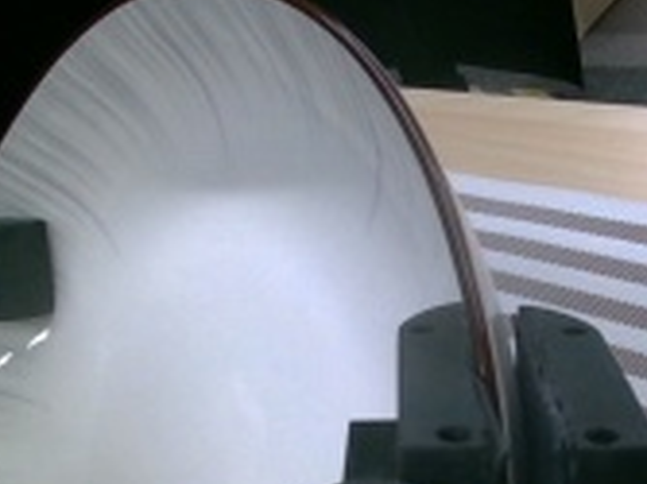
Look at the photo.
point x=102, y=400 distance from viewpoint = 0.204 m
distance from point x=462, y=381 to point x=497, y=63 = 1.520 m
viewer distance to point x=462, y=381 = 0.087 m
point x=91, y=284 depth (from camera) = 0.206 m
